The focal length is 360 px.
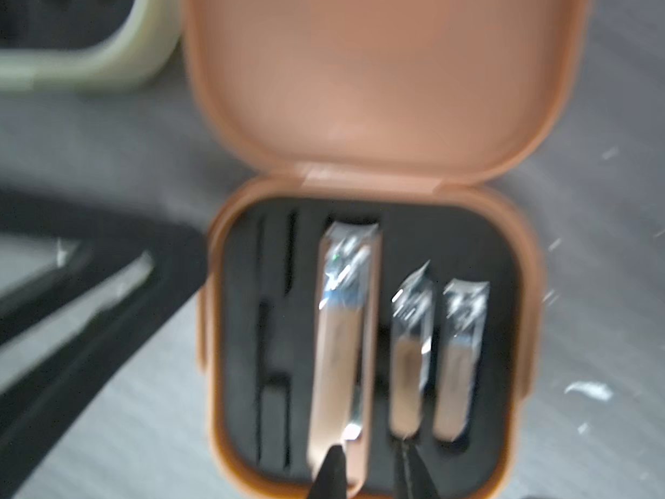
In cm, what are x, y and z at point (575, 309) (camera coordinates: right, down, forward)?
(8.7, 2.0, 11.8)

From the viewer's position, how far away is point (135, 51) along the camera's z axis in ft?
0.393

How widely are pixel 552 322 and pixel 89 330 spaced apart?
135 millimetres

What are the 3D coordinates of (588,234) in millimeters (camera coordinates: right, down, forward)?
(89, -5, 114)

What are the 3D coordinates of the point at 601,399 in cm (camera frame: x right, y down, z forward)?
(9.9, 5.1, 12.0)

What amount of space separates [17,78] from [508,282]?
165mm

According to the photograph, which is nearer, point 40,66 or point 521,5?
point 521,5

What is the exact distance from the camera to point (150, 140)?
0.465 ft

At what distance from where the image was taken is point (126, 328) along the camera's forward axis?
89mm

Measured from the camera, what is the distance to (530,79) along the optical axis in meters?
0.091

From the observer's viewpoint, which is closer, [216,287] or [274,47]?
[274,47]

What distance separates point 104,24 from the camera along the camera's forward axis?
0.408 feet

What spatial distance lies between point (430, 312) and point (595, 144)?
7.7cm

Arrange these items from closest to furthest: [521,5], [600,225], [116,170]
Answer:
[521,5]
[600,225]
[116,170]

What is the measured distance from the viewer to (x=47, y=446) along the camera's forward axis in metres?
0.076

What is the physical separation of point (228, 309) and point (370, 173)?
0.209 ft

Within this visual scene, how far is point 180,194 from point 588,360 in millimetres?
159

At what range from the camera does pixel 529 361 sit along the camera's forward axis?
10.8 cm

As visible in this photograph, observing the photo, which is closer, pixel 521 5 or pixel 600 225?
pixel 521 5

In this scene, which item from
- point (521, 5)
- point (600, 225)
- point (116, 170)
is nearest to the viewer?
point (521, 5)

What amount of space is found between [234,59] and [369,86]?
0.038 metres

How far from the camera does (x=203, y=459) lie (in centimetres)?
15.5

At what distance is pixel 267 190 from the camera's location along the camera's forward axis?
117mm
